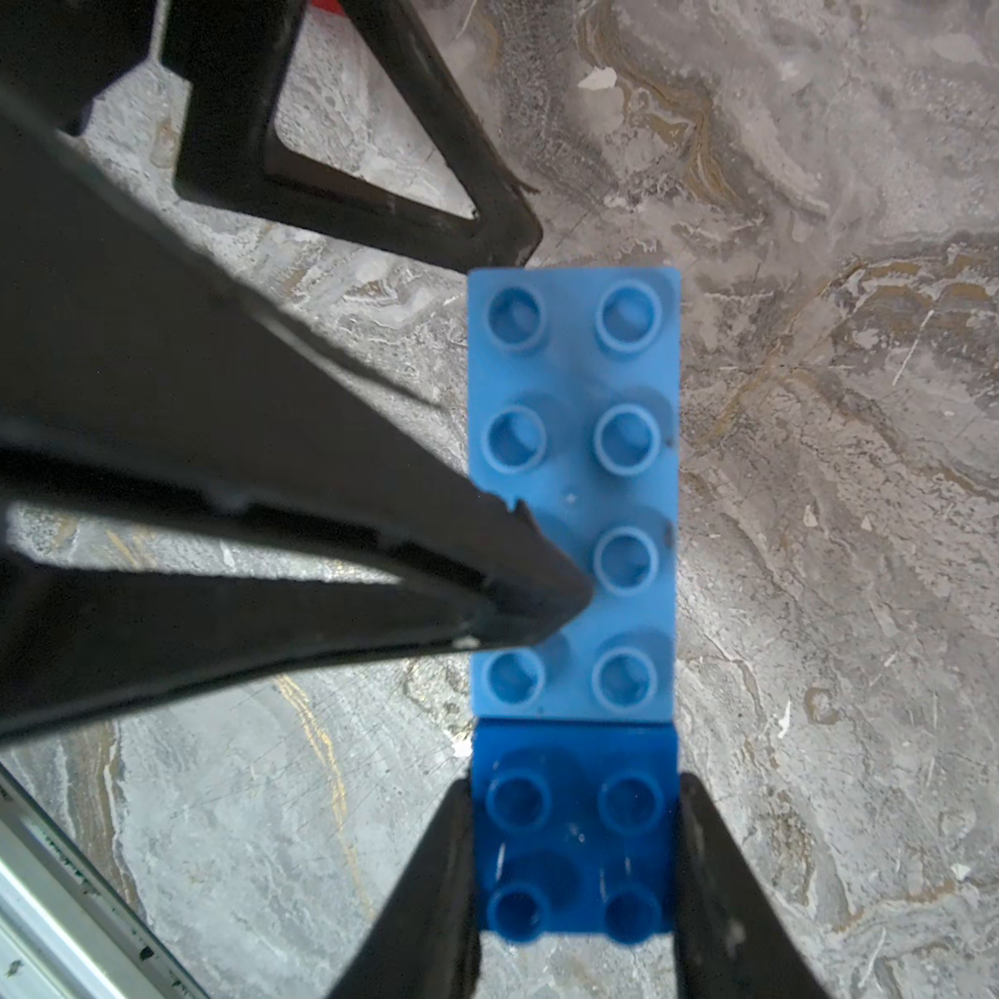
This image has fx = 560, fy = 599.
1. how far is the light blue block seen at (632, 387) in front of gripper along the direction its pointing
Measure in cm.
2.1 cm
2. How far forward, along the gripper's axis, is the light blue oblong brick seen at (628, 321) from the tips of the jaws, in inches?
1.0 in
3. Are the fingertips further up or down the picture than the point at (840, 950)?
up
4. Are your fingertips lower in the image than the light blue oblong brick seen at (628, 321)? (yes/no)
yes
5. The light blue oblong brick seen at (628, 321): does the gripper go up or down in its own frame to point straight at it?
up
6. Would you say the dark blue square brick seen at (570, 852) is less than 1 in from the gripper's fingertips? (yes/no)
yes
